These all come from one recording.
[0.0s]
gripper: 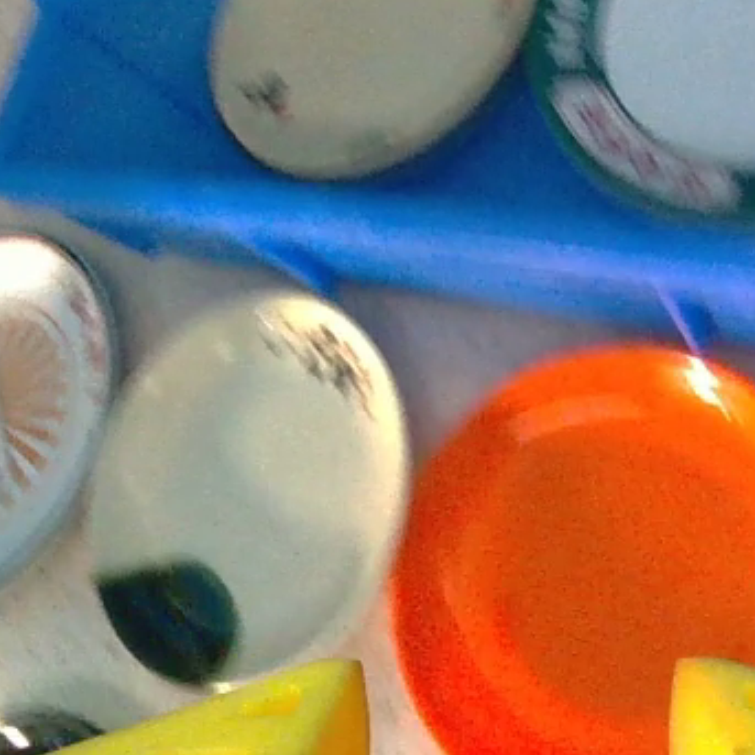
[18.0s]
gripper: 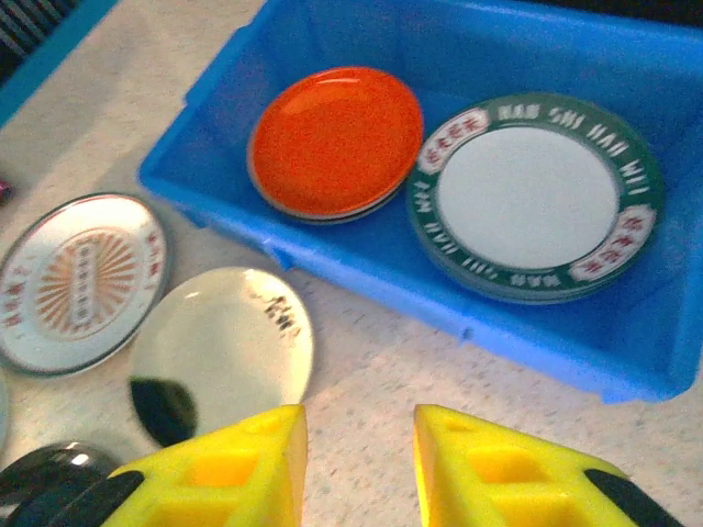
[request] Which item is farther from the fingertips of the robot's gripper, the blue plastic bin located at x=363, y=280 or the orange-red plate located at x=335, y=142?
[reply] orange-red plate
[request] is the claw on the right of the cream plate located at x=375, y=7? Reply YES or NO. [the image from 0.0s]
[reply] YES
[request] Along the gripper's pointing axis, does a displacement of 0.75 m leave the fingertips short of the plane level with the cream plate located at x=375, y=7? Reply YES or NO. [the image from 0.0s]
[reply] NO
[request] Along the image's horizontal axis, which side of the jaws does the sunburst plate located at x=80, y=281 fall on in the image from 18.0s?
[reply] left
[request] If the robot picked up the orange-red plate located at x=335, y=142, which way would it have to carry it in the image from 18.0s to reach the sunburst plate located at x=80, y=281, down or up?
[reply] down
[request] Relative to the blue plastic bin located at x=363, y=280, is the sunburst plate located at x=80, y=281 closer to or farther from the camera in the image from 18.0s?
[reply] farther
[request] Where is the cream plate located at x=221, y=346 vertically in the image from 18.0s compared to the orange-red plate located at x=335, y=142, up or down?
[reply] down
